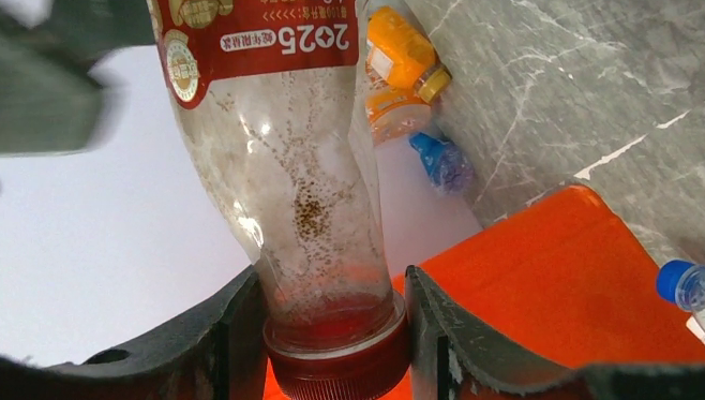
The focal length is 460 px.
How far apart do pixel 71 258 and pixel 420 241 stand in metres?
0.498

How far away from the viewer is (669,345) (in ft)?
1.147

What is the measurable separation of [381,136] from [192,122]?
515 millimetres

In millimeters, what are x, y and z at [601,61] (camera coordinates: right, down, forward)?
(178, -98, 327)

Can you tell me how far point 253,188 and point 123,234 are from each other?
64.4 cm

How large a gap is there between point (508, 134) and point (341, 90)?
43.0cm

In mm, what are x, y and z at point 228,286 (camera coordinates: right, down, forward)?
(-32, 22, 118)

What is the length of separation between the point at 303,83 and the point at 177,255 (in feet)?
2.050

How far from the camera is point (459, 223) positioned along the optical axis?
68.8 centimetres

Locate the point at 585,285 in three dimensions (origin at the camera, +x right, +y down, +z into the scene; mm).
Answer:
(189, 69, 366)

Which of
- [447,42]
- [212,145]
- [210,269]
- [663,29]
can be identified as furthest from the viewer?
[210,269]

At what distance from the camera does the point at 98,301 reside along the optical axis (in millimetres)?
641

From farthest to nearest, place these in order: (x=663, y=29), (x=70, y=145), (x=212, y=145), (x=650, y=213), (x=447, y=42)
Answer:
(x=447, y=42) → (x=650, y=213) → (x=663, y=29) → (x=212, y=145) → (x=70, y=145)

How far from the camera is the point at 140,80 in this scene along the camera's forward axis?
71.3 centimetres

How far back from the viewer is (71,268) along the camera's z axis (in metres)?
0.649

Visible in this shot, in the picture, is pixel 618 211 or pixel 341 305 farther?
pixel 618 211

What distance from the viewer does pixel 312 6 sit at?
8.9cm

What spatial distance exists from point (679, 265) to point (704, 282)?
17 mm

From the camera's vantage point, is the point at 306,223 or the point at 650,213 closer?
the point at 306,223

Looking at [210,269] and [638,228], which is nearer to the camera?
[638,228]

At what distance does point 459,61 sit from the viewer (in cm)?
51.2

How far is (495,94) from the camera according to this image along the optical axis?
476 millimetres

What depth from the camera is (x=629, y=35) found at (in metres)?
0.295
